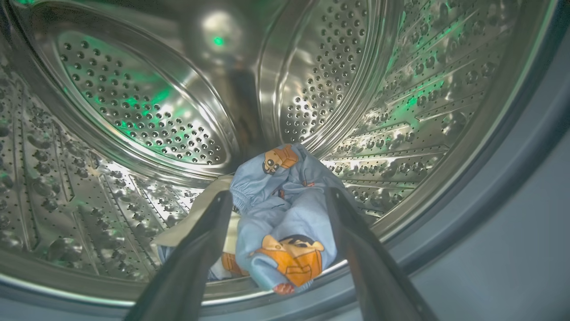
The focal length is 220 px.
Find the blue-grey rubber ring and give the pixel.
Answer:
[512, 178]

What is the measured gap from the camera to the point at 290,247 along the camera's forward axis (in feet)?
0.393

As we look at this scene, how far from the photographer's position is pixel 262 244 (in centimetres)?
12.1

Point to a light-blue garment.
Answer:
(285, 214)

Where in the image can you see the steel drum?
(134, 112)

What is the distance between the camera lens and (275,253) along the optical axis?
116 millimetres

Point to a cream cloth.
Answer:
(196, 218)

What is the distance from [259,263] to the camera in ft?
0.372

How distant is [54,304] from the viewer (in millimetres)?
112

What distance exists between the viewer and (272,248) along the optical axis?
0.118 m

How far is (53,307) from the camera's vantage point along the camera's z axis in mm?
112

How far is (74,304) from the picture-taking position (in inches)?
4.58
